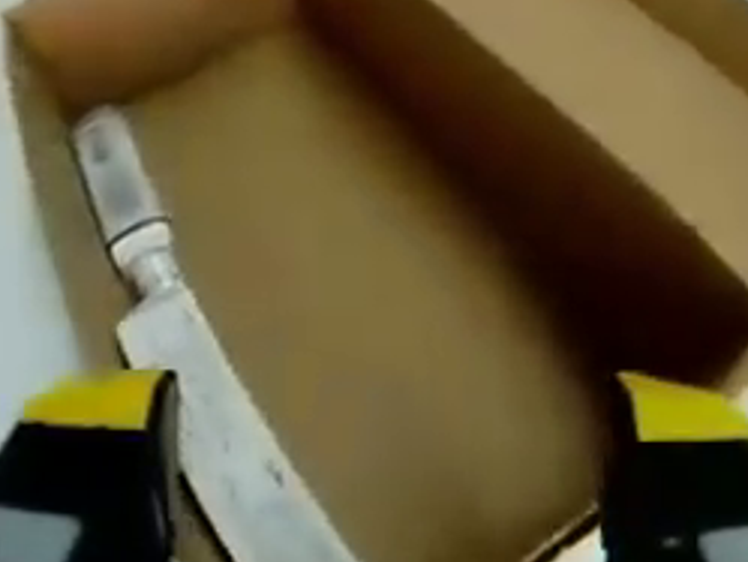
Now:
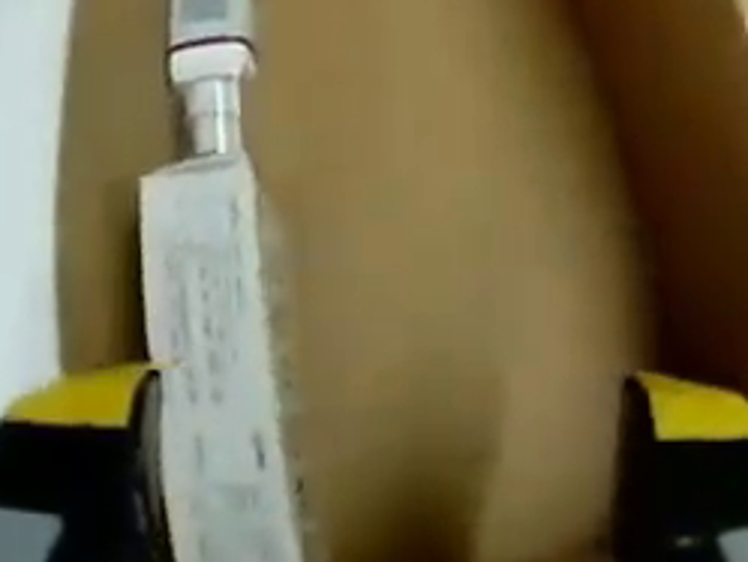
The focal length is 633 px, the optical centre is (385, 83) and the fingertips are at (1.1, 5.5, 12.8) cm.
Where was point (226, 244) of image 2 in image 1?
[192, 344]
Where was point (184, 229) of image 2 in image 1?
[158, 344]
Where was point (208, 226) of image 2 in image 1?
[174, 337]
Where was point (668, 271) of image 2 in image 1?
[558, 268]
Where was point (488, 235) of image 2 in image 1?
[404, 295]
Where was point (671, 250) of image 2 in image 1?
[554, 253]
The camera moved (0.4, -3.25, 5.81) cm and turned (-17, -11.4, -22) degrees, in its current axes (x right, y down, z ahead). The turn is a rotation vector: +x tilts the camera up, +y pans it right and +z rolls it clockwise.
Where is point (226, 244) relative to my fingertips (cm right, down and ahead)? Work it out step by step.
Match in image 1: (192, 344)
Lens distortion: noticeable, but triangulation still works here
Corrected for the turn = (192, 344) rotated by (17, 11.4, 22) degrees = (288, 82)
Parallax in y = 82 - 244 = -162 px
Pixels from centre = 82 - 83 = -1 px
Depth = (focal length * move down - pixels from centre * move ahead) / parallax = (633 * (-3.25) - (-1) * 5.81) / (-162) = (-2057.25 - (-5.81)) / (-162) = -2051.44 / (-162) = 12.7 cm
Right of the camera: about -3.3 cm
Down from the camera: about 3.4 cm
Offset = (right, down, depth) - fingertips = (-3.3, 3.4, 12.7) - (1.1, 5.5, 12.8) = (-4.4, -2.1, -0.1) cm
Would the fingertips close on that exact spot? no
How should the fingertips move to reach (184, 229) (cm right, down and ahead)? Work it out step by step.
Match in image 1: (158, 344)
Lens distortion: noticeable, but triangulation still works here
Corrected for the turn = (158, 344) rotated by (17, 11.4, 22) degrees = (261, 70)
Parallax in y = 70 - 229 = -159 px
Pixels from centre = 70 - 83 = -13 px
Depth = (focal length * move down - pixels from centre * move ahead) / parallax = (633 * (-3.25) - (-13) * 5.81) / (-159) = (-2057.25 - (-75.53)) / (-159) = -1981.72 / (-159) = 12.5 cm
Right of the camera: about -4.2 cm
Down from the camera: about 3.1 cm
Offset = (right, down, depth) - fingertips = (-4.2, 3.1, 12.5) - (1.1, 5.5, 12.8) = (-5.3, -2.4, -0.3) cm
Would the fingertips close on that exact spot? no
